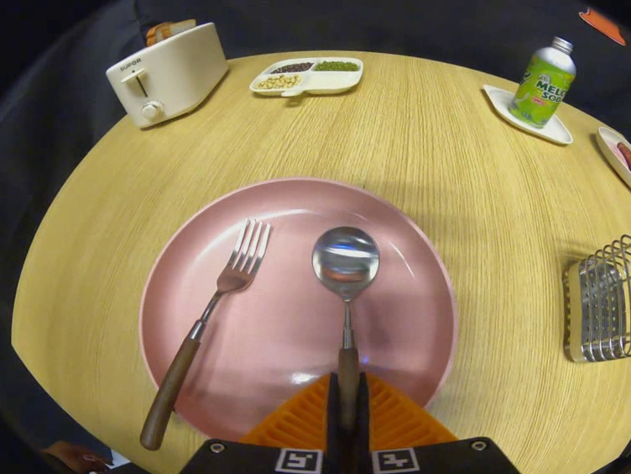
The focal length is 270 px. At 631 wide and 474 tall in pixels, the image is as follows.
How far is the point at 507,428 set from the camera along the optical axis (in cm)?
11.3

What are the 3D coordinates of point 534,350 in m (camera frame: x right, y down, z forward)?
(0.164, 0.094, 0.141)

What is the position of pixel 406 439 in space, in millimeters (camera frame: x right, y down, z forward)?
(29, 80, 66)

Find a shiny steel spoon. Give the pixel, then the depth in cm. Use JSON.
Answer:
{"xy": [346, 273], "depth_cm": 16.9}

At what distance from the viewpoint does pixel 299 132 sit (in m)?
0.29

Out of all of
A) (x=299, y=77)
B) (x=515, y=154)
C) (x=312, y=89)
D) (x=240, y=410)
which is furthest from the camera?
(x=299, y=77)

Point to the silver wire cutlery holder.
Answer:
(625,297)

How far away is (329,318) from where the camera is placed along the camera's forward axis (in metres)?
0.17

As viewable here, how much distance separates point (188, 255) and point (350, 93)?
1.001ft

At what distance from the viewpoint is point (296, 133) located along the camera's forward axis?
0.29m

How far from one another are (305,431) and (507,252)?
20.7cm

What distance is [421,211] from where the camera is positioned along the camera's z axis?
215mm

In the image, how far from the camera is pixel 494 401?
0.13 meters

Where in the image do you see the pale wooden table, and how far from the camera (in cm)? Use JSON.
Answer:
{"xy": [444, 146], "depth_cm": 25.4}

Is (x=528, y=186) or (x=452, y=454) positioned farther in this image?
(x=528, y=186)

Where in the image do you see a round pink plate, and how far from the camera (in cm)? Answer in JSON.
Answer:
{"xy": [276, 349], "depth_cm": 16.5}

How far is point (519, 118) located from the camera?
27.7 centimetres

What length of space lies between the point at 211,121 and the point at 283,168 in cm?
16.9

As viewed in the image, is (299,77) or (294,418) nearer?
(294,418)

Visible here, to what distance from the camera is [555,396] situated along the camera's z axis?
0.378 ft

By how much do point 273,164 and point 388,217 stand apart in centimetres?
14.1

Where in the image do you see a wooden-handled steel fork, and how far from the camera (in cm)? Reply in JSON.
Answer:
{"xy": [234, 278], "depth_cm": 18.9}
